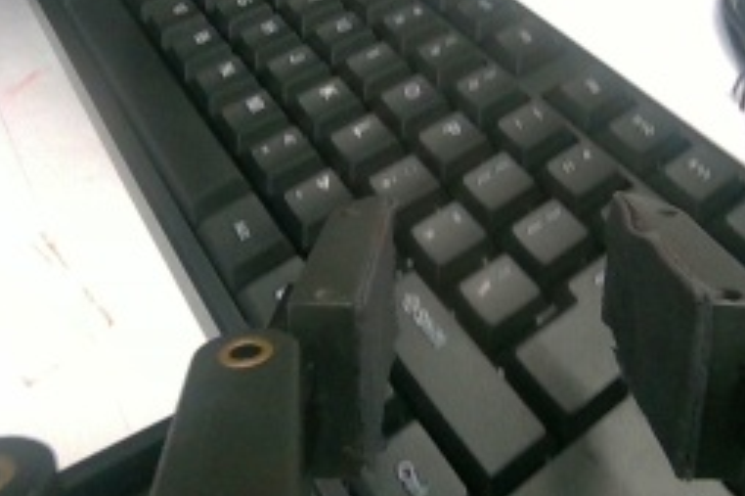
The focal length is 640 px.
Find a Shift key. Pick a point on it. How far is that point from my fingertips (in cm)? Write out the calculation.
Where the fingertips would meet: pixel (495, 247), depth ≈ 11.2 cm
Shift key: pixel (485, 429), depth ≈ 12.2 cm
Ahead = object depth - fingertip depth = 12.2 - 11.2 = 1.0 cm
Right of the fingertips ≈ -0.1 cm
Down from the fingertips ≈ 3.6 cm
Distance = √(ahead² + right² + down²) = √(1.0² + (-0.1)² + 3.6²) = 3.7 cm
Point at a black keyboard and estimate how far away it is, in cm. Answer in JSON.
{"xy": [315, 68], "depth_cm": 18.6}
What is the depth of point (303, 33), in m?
0.202
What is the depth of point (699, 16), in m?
0.233
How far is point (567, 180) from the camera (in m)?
0.156
